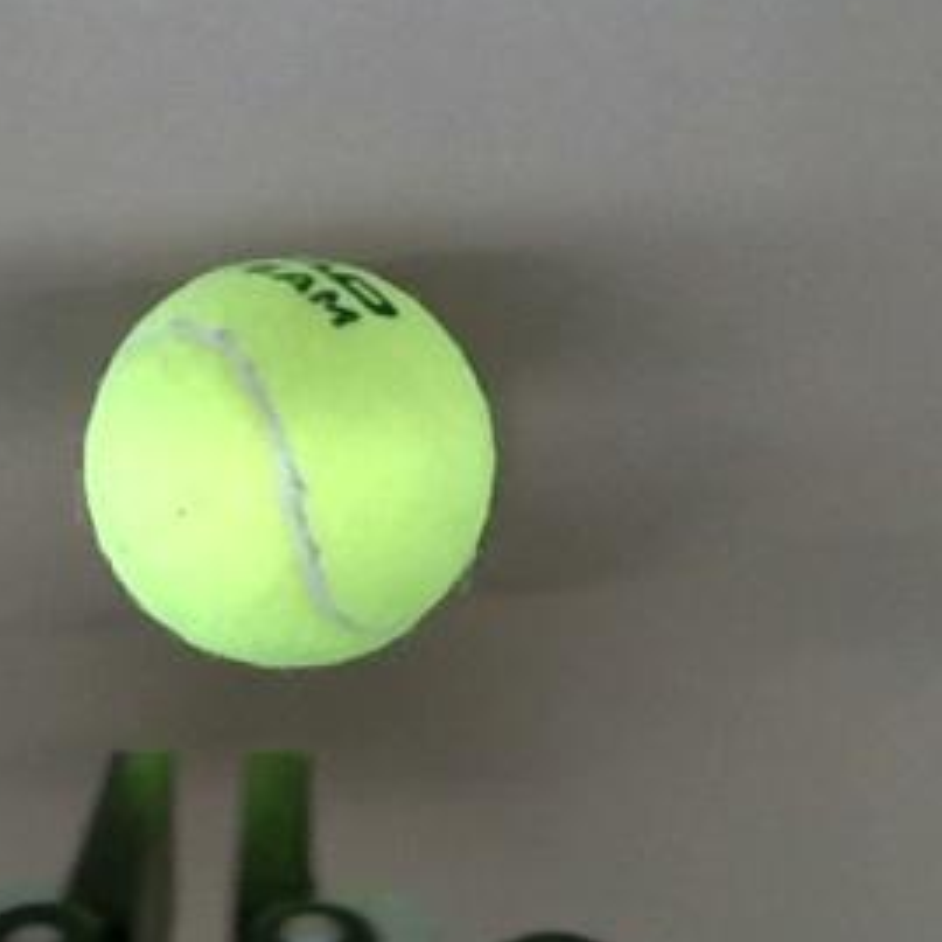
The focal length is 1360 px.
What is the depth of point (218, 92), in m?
0.238
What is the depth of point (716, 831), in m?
0.267
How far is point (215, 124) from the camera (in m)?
0.239
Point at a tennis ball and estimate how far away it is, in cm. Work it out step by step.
Position in the image: (292, 449)
Opposite edges: (85, 463), (492, 463)
Apparent size = 492 - 85 = 407 px
Actual size ≈ 6.3 cm
Depth = focal length × actual size / apparent size = 1360 × 6.3 / 407 = 21.1 cm
